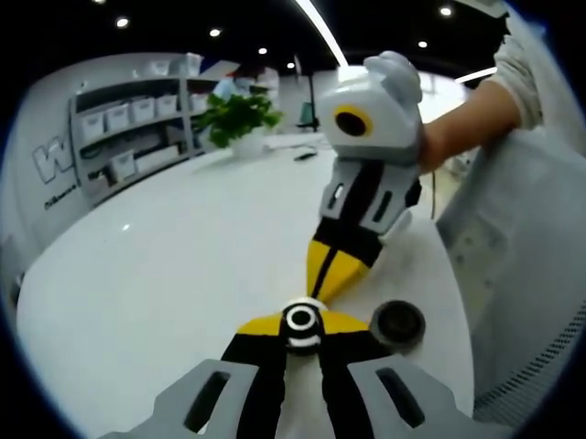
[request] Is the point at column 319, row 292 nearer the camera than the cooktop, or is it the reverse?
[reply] I don't see the cooktop anywhere in the frame.
